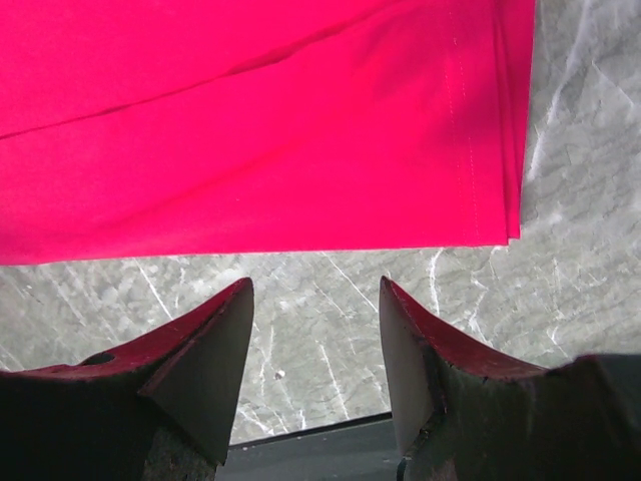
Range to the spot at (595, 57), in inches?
The camera is 6.4 in from the spot at (595, 57).
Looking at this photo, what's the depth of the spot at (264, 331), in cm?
Its depth is about 30.9 cm.
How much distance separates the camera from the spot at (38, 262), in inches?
The camera is 12.4 in from the spot at (38, 262).
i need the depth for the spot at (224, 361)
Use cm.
Approximately 10.8 cm.
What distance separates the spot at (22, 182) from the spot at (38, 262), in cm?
7.1 cm or so.
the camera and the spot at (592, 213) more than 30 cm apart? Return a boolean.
false
